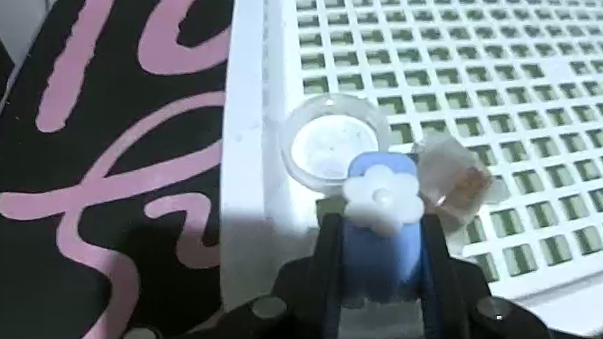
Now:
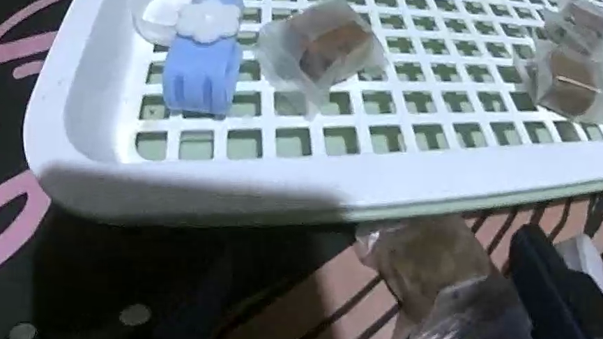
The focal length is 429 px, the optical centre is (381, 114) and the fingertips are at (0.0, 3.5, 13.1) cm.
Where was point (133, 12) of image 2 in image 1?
[283, 152]
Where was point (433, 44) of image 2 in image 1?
[571, 138]
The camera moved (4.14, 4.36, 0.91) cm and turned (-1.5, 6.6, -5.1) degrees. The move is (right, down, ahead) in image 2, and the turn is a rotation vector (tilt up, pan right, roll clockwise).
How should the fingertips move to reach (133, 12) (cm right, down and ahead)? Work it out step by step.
In image 1: (283, 152)
Lens distortion: too large to triangulate
Depth by eye ≈ 14.7 cm
Right of the camera ≈ -9.9 cm
Down from the camera ≈ -4.1 cm
From the fingertips = (right, down, depth) - fingertips = (-9.9, -4.1, 14.7) - (0.0, 3.5, 13.1) = (-9.9, -7.6, 1.6) cm
Would closing now pinch that exact spot? no
